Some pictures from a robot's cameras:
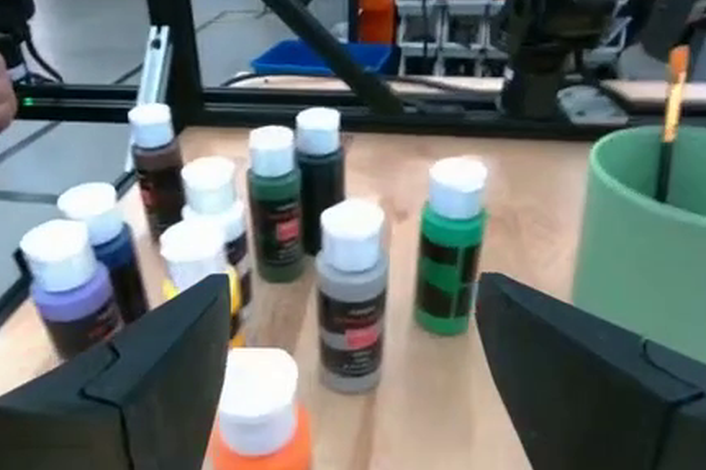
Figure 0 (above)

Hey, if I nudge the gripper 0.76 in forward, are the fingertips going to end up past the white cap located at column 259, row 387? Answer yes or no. no
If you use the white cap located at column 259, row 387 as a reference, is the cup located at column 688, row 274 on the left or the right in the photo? right
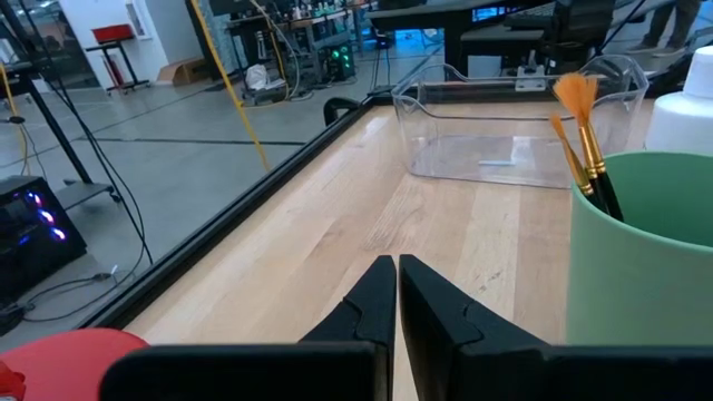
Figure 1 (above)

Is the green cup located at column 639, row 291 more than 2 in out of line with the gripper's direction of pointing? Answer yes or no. yes
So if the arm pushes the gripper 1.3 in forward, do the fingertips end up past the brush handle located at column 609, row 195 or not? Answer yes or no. no
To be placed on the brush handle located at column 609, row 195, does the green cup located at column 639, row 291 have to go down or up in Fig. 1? up
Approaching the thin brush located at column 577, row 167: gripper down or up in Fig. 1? up
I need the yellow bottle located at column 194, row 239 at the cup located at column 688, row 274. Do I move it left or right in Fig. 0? right
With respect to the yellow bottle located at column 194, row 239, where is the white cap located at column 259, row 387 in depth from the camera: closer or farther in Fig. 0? closer
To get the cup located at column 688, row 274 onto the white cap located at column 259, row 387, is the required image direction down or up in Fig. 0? down
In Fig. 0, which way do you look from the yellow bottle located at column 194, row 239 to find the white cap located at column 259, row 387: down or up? down
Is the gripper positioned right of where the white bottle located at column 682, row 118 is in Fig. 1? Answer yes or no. no
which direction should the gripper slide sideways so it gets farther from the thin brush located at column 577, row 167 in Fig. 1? left
